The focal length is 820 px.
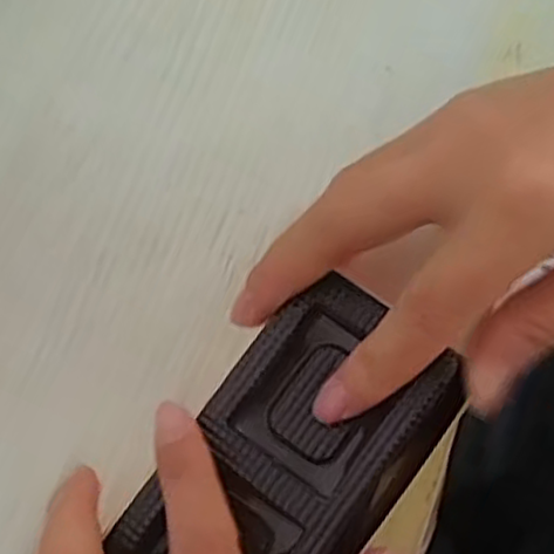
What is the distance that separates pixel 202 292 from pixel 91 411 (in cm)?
5.1

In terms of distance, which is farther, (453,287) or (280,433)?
(280,433)

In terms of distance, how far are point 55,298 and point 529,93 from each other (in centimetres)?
15.9

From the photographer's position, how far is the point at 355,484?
0.21 m

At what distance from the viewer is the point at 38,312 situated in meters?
0.27

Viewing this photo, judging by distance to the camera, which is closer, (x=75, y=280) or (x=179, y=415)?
(x=179, y=415)

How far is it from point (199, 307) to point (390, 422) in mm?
79

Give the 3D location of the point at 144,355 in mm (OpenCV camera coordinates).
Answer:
(-42, 25, 260)

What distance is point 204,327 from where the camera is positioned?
0.853 ft

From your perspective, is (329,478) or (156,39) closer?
(329,478)

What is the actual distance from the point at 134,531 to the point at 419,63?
0.18 metres

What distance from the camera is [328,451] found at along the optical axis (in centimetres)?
21.8

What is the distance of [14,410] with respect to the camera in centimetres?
25.8

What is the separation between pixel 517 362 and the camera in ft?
0.70

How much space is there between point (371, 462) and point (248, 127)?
0.13 meters

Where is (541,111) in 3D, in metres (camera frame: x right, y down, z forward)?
(0.067, -0.042, 0.208)

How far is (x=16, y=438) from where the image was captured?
254mm

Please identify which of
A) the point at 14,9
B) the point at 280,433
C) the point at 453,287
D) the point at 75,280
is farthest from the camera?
the point at 14,9

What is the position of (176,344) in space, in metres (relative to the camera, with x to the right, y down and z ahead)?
(-0.032, 0.022, 0.260)

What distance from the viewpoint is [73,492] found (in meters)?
0.22

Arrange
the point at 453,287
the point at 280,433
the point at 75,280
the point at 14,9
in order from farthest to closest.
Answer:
1. the point at 14,9
2. the point at 75,280
3. the point at 280,433
4. the point at 453,287

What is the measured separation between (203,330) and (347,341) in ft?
0.18

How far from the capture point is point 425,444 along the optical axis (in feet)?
0.74
